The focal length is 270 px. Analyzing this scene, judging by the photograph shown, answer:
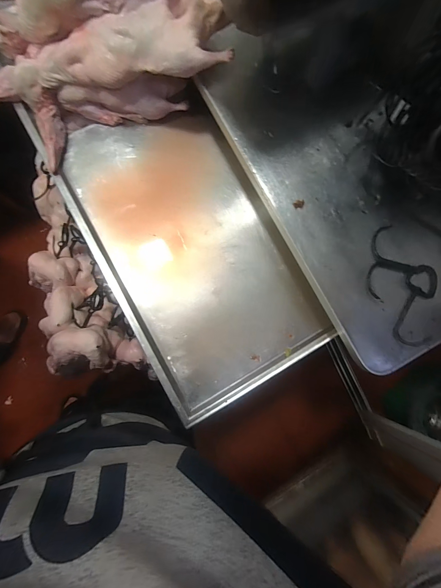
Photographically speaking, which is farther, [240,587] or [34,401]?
[34,401]

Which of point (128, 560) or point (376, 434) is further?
point (376, 434)

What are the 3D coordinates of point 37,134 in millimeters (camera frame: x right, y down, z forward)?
(-398, -348, 589)

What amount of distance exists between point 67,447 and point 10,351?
3.895 feet

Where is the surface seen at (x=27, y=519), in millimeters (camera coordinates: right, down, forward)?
(-129, 150, 180)

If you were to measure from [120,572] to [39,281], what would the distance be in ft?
2.82

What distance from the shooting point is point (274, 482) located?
111.7cm

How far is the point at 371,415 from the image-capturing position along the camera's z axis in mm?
1293

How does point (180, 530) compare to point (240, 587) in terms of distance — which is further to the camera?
point (180, 530)

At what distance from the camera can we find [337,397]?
1.27 meters

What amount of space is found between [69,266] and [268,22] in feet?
2.44

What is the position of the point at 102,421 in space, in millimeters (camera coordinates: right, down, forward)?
(-178, 192, 408)

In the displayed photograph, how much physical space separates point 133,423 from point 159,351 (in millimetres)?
163

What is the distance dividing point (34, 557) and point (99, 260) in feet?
1.61

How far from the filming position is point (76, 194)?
58.4 centimetres

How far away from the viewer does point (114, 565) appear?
0.528 ft

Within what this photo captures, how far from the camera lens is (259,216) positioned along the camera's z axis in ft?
2.08

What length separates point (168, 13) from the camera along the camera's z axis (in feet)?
1.59

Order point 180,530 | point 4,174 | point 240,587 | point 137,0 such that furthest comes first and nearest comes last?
1. point 4,174
2. point 137,0
3. point 180,530
4. point 240,587

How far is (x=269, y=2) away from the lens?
36.5cm

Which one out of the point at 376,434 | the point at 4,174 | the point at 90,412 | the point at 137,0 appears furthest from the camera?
the point at 376,434

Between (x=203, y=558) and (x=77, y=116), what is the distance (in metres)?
0.79

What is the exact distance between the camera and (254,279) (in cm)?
61.5
